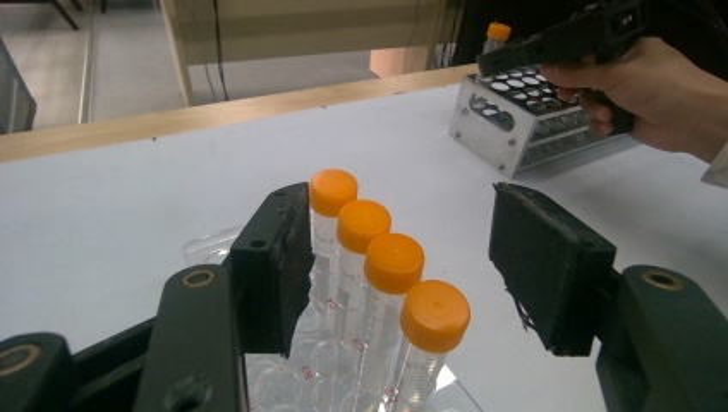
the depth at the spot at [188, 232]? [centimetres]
29.5 centimetres
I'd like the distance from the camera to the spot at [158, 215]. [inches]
12.1 inches
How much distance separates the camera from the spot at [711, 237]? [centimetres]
34.0 centimetres
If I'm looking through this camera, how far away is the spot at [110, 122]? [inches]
17.7 inches
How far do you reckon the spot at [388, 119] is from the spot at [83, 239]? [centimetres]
33.7 centimetres
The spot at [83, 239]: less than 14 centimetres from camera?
No
